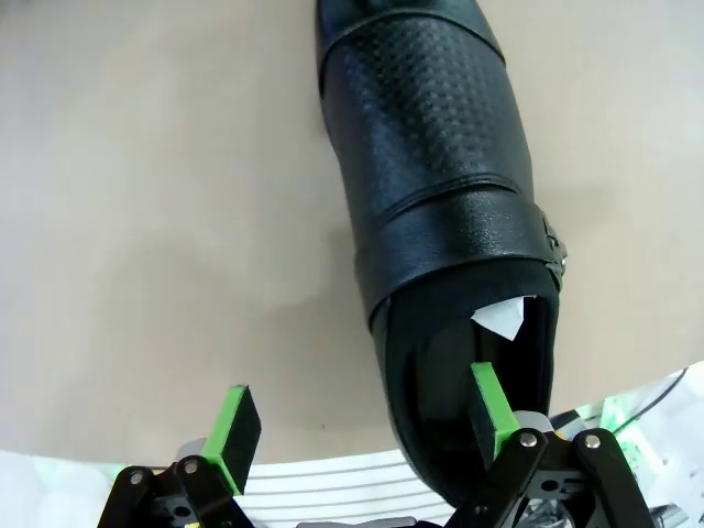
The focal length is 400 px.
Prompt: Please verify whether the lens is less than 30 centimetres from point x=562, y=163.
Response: Yep

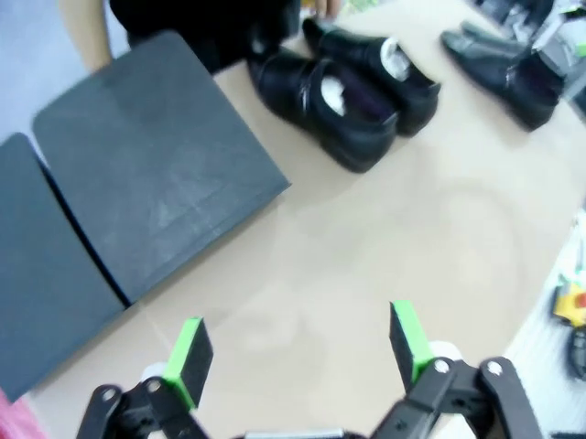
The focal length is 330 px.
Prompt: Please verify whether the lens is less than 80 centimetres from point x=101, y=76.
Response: Yep

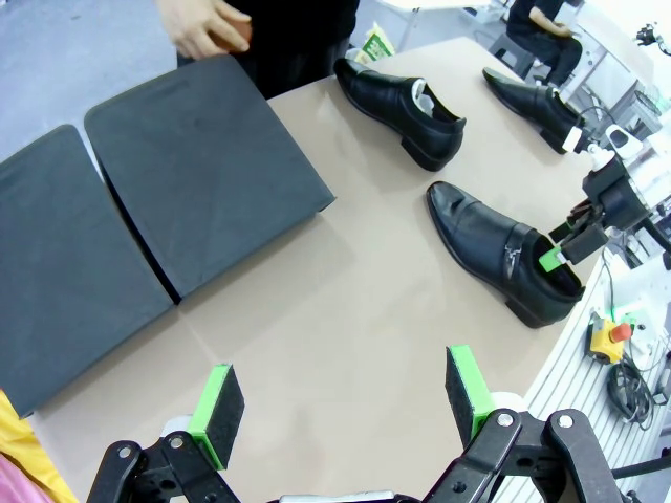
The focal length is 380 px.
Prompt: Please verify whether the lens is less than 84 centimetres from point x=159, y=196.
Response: Yep

